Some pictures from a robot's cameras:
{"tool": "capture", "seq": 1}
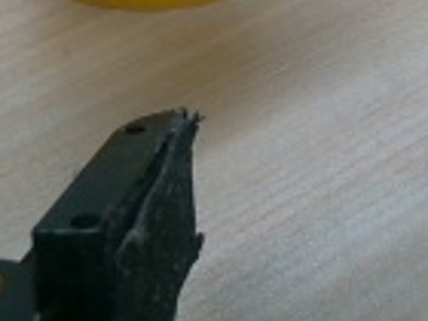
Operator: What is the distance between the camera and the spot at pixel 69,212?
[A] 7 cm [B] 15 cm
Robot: [A] 7 cm
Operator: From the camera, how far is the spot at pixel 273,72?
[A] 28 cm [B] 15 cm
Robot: [B] 15 cm
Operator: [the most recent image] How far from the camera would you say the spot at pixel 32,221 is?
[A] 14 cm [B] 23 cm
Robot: [A] 14 cm
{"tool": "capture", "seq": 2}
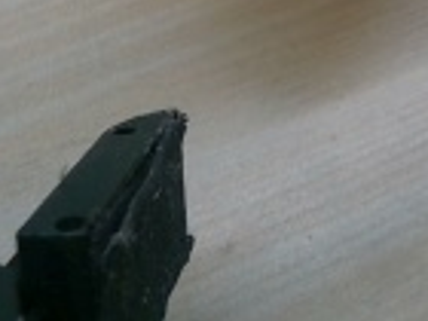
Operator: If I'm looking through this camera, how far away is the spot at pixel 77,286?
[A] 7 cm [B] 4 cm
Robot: [A] 7 cm
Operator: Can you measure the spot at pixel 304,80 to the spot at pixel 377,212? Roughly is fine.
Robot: 3 cm
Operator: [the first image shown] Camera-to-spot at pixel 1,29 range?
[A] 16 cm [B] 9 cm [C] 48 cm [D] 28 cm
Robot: [A] 16 cm
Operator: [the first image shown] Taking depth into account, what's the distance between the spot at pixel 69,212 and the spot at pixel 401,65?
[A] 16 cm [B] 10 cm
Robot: [B] 10 cm
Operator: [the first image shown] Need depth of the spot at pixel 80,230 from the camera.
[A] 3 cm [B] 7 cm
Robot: [B] 7 cm
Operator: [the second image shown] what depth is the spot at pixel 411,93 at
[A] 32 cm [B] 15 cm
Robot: [B] 15 cm
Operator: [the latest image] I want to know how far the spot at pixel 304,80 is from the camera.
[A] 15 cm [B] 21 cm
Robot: [A] 15 cm
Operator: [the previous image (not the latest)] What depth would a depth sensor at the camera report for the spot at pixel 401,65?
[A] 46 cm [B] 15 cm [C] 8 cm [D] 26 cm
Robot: [B] 15 cm
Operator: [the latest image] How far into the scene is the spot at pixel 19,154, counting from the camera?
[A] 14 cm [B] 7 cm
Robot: [A] 14 cm
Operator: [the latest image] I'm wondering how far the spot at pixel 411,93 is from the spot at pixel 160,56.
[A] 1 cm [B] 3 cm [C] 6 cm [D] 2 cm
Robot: [C] 6 cm
